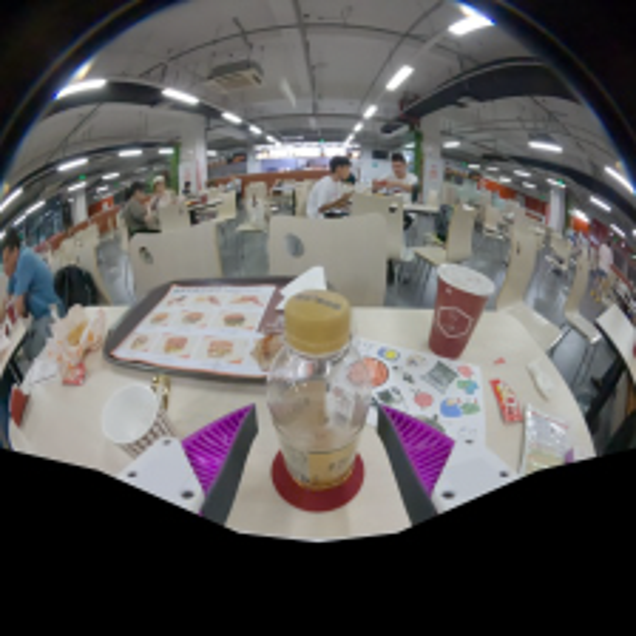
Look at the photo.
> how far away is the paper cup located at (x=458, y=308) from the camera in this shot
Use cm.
29.5 cm.
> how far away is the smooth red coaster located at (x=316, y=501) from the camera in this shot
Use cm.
17.8 cm.
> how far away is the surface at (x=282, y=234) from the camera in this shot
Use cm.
64.3 cm.
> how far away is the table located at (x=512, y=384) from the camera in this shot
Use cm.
28.3 cm.
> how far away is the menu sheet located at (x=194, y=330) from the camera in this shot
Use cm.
38.7 cm.
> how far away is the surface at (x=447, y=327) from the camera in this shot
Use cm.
32.0 cm.
